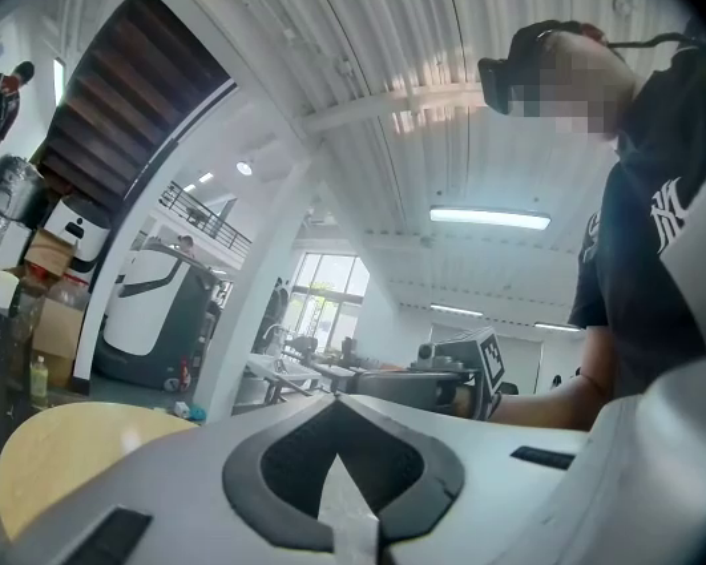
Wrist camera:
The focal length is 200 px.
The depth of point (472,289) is 3.879 m.
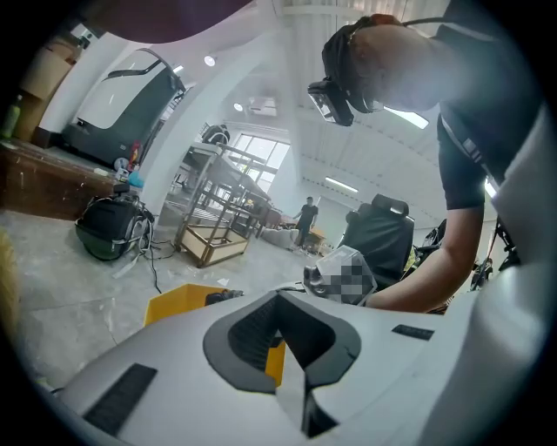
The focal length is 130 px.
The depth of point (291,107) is 2.101 m.
